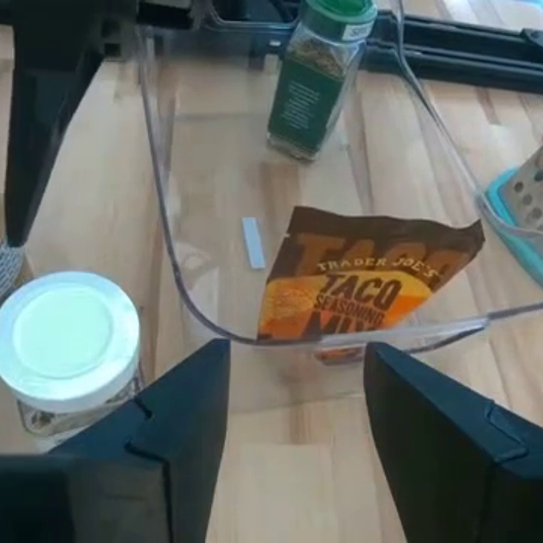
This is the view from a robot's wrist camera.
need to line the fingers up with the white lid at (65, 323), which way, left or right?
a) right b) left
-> b
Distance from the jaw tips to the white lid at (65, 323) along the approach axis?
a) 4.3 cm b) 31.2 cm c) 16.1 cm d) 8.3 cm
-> a
